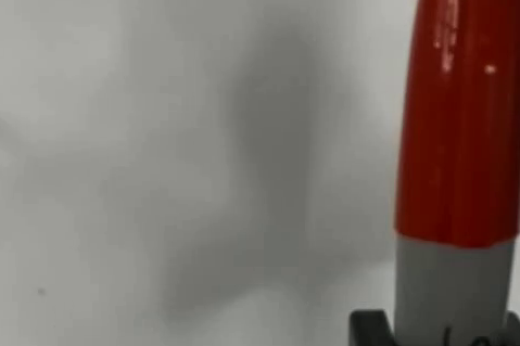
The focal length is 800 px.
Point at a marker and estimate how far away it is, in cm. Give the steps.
Position in the image: (461, 159)
Edges: (396, 210), (519, 220)
Apparent size = sqrt((519 - 396)**2 + (220 - 210)**2) = 123 px
Actual size ~ 2.2 cm
Depth = focal length * actual size / apparent size = 800 * 2.2 / 123 = 14.3 cm
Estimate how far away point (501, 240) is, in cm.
14.0
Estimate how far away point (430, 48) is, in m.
0.14
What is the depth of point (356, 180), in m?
0.23
